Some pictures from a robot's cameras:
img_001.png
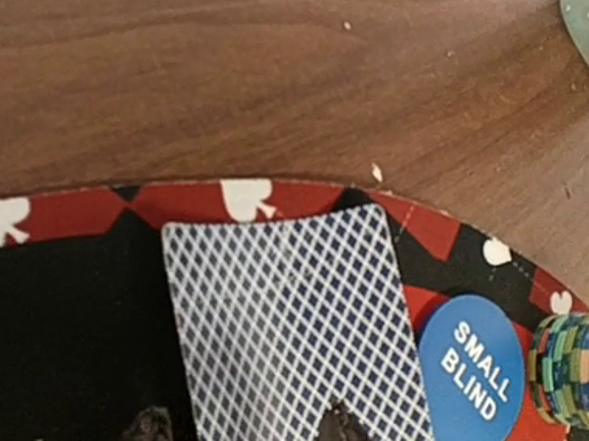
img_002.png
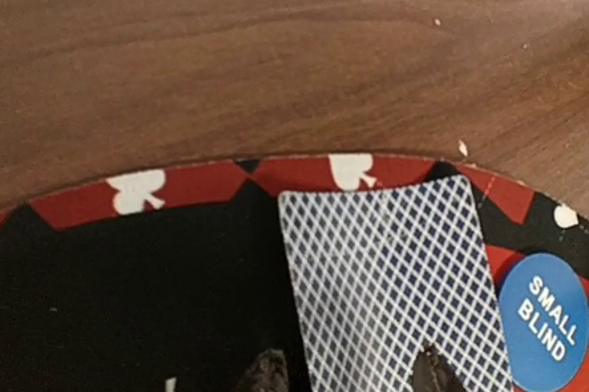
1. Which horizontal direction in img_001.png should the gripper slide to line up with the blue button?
Right
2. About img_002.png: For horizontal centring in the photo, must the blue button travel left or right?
Left
